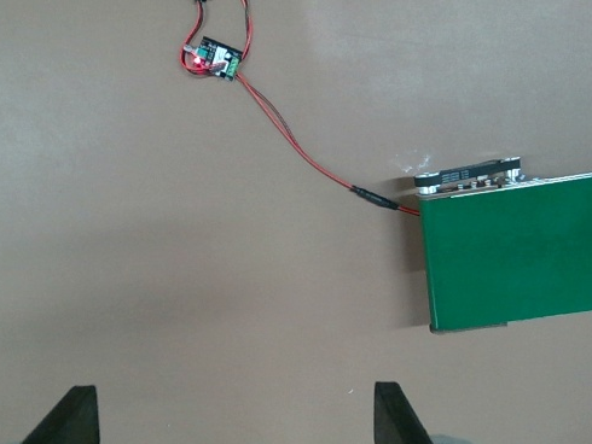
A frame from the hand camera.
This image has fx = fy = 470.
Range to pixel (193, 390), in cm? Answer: 61.2
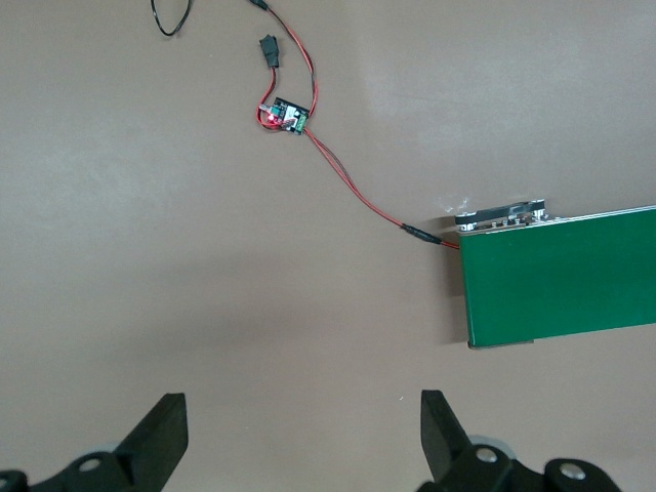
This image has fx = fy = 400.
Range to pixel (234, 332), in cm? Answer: 59.9
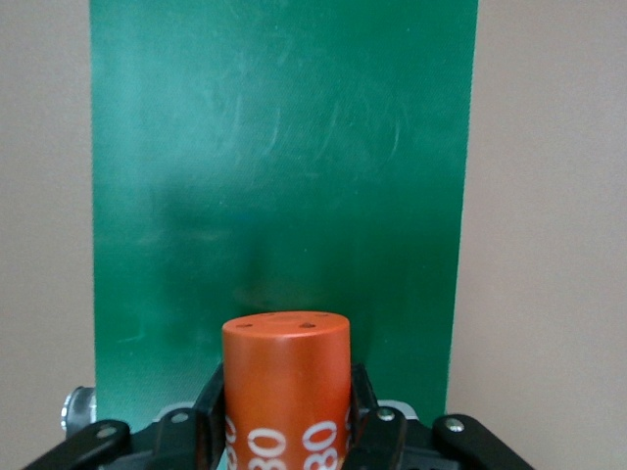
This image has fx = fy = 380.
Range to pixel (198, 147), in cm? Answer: 14.3
